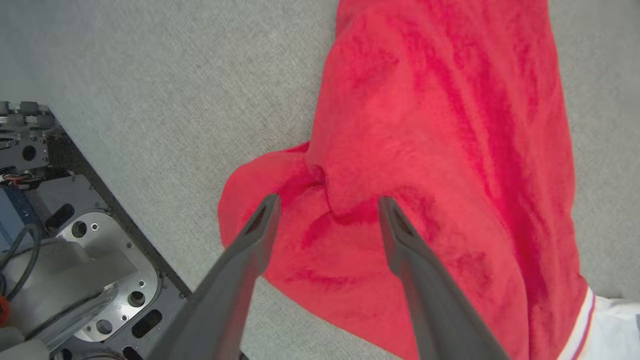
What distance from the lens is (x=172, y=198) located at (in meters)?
0.192

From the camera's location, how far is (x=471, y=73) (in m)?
0.175

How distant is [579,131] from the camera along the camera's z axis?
190mm

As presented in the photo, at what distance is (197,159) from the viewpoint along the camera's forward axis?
0.612 ft

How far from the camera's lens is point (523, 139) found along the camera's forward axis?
169mm

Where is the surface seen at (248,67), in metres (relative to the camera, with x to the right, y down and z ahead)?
(-0.053, -0.083, 0.181)

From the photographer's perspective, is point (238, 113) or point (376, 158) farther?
point (238, 113)

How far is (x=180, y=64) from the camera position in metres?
0.182

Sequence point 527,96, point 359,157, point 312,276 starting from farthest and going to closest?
1. point 527,96
2. point 312,276
3. point 359,157

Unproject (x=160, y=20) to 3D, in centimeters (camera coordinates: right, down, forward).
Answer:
(-12.1, -12.1, 18.1)

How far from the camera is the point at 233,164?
7.29 inches

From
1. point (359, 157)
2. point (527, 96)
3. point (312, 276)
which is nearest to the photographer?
point (359, 157)

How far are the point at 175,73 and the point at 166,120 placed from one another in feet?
0.117

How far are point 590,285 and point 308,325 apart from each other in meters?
0.235

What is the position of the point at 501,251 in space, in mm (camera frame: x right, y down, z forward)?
(115, 45, 152)

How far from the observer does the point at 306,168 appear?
15.1 cm

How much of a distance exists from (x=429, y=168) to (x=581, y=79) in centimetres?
17.8

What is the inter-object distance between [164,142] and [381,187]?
0.166 m

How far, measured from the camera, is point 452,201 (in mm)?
143

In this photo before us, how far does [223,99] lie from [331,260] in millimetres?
138

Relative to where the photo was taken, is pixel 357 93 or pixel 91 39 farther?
pixel 91 39

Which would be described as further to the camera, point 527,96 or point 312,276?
point 527,96

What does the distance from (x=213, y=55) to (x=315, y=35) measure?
0.253 ft
